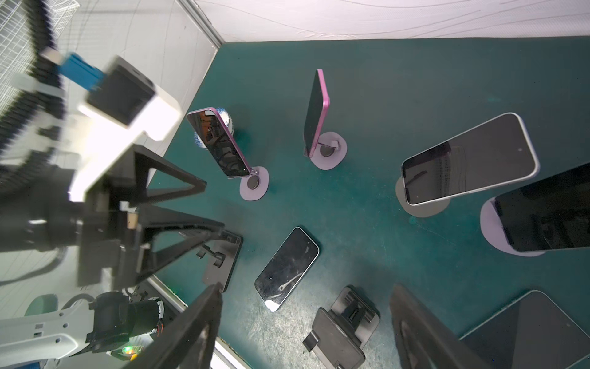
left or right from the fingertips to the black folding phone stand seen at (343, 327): Right.
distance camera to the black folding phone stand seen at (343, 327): 25.4 centimetres.
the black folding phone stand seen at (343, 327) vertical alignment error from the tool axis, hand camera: 17.6 centimetres down.
